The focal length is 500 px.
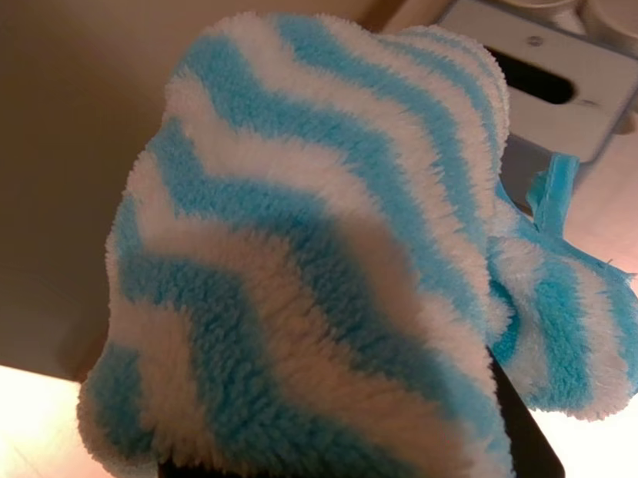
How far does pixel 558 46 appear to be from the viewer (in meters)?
0.400

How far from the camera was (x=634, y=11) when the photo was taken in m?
0.412

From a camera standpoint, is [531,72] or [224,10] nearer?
[224,10]

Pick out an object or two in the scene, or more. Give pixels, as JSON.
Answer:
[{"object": "cloth", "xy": [315, 270]}]

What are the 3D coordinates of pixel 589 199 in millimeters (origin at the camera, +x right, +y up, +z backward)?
(232, 34, -445)

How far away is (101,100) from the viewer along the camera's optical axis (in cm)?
20.3

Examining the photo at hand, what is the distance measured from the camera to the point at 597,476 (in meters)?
0.363

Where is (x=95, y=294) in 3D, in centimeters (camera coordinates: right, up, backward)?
(-12.2, -3.0, -26.5)

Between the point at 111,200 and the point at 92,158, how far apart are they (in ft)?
0.095

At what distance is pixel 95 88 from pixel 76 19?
0.030 metres

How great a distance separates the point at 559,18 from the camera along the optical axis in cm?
41.4

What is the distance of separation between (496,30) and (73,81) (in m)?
0.341

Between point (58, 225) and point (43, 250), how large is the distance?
1.4 cm

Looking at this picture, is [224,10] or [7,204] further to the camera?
[224,10]

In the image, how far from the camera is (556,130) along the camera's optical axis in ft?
1.213

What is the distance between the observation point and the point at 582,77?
0.387m

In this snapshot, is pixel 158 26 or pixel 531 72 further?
pixel 531 72

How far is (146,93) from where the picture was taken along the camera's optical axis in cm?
22.2
